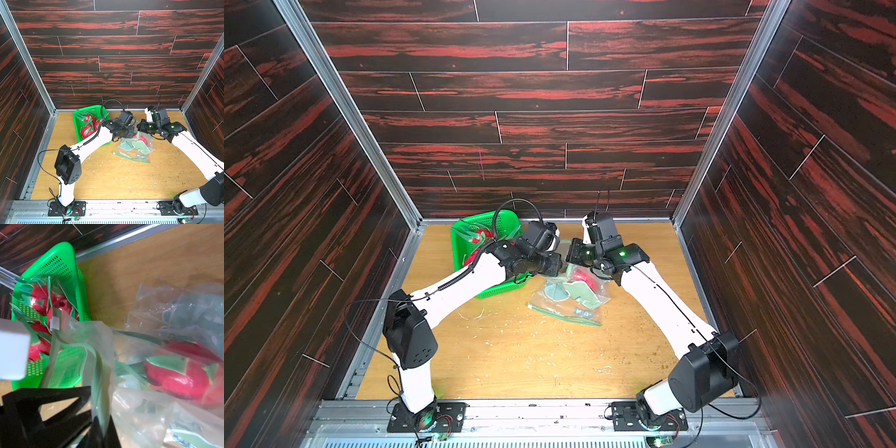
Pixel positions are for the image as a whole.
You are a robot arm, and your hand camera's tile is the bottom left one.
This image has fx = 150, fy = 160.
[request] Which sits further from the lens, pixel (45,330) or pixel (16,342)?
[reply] Pixel (45,330)
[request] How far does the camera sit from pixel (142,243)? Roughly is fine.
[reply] About 16 inches
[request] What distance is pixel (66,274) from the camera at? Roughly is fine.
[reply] About 19 inches
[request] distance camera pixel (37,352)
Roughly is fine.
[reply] About 15 inches
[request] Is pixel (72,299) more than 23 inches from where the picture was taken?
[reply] No
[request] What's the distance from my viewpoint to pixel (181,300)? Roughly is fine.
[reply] About 13 inches
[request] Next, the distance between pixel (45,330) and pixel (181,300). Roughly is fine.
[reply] About 13 inches
